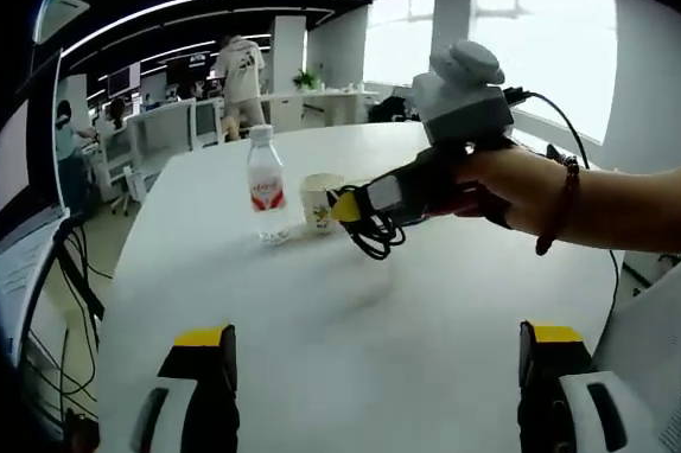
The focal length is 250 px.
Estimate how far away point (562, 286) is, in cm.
30.4
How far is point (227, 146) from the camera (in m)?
0.828
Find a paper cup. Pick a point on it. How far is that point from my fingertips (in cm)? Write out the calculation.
Where the fingertips would meet: pixel (364, 317), depth ~ 12.4 cm
Paper cup: pixel (317, 209), depth ~ 36.6 cm
Ahead = object depth - fingertip depth = 36.6 - 12.4 = 24.2 cm
Right of the fingertips ~ -7.4 cm
Down from the fingertips ~ -6.7 cm
Straight-line distance = sqrt(ahead**2 + right**2 + down**2) = sqrt(24.2**2 + (-7.4)**2 + (-6.7)**2) = 26.2 cm
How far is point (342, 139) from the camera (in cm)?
88.9
